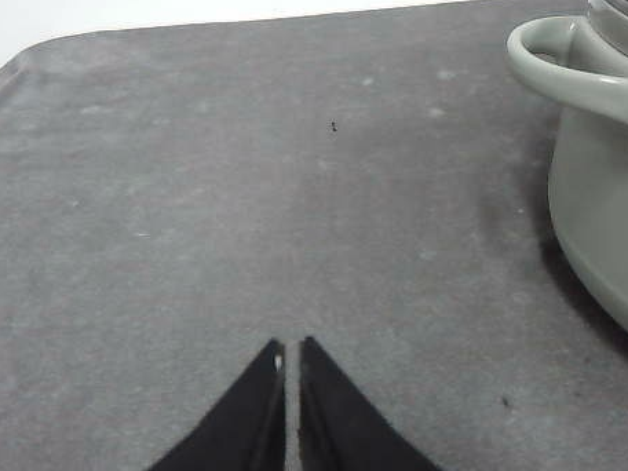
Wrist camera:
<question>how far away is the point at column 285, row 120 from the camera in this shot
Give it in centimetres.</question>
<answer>~48.8 cm</answer>
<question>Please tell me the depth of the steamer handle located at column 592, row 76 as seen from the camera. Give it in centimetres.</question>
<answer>~20.2 cm</answer>
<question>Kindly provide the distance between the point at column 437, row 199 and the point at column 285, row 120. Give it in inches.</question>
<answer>~6.4 in</answer>
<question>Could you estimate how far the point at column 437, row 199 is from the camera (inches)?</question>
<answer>~14.9 in</answer>
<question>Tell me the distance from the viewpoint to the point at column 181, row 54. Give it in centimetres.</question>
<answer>~64.4 cm</answer>
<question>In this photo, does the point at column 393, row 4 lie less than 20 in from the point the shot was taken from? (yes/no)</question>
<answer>no</answer>
